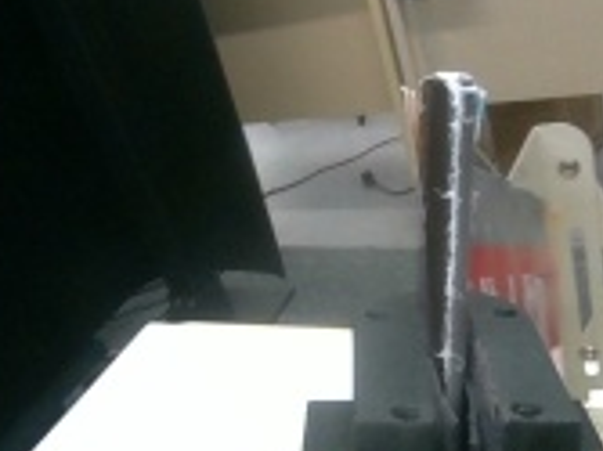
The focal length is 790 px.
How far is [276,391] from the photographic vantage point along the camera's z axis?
519mm

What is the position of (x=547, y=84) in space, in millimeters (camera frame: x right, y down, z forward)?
(499, -284, 1589)

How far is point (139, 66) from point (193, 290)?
49.0 centimetres

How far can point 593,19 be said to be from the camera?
1474 mm

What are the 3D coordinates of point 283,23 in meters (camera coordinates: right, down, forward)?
(-0.035, -0.438, 1.776)

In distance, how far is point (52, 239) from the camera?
1634 millimetres

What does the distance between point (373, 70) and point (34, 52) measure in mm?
686

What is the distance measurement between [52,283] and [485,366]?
163.8 cm

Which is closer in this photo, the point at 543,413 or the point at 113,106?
the point at 543,413

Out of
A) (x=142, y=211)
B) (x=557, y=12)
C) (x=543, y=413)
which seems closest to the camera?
(x=543, y=413)

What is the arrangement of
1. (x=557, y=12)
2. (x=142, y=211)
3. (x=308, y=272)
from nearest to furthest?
1. (x=557, y=12)
2. (x=142, y=211)
3. (x=308, y=272)

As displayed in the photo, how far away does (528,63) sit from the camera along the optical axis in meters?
1.581

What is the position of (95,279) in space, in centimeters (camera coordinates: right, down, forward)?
(-44.0, 12.0, 173.3)

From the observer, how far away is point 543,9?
1505mm

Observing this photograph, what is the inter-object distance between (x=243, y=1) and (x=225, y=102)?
304mm

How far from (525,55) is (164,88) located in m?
0.719

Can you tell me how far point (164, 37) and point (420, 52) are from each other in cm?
52.2

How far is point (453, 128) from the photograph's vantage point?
91 mm

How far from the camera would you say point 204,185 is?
1701 mm

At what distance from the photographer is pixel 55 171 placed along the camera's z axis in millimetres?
1636

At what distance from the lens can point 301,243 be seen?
2.078 m

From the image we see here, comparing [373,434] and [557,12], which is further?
[557,12]

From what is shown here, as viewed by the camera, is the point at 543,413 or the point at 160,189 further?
the point at 160,189
